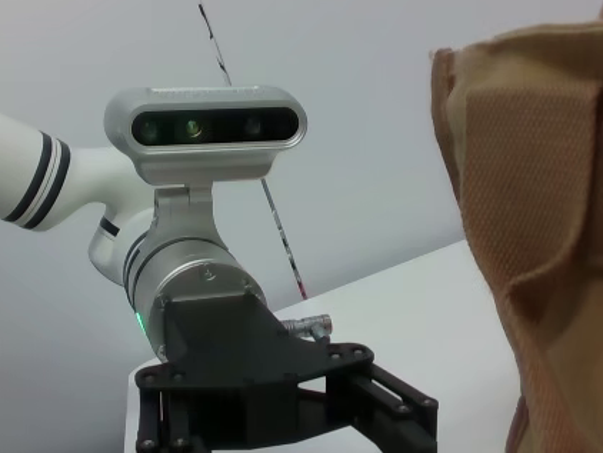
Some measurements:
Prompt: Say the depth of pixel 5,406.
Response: 84.1 cm.

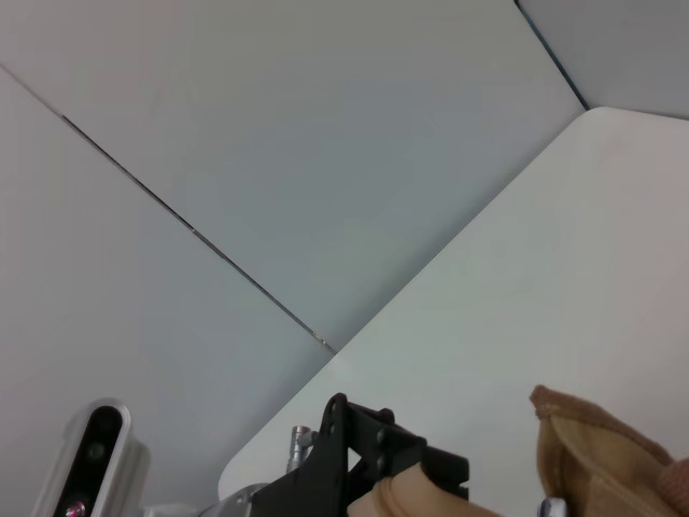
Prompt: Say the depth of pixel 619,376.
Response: 46.8 cm.

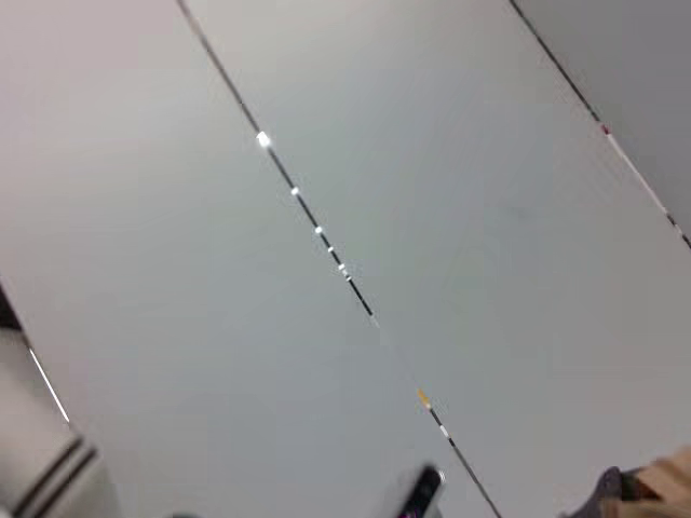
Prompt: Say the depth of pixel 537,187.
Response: 88.9 cm.

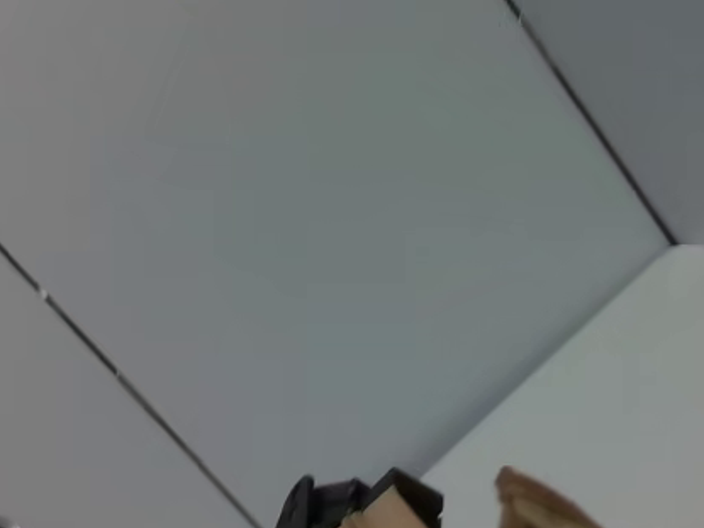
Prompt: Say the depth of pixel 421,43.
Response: 77.2 cm.

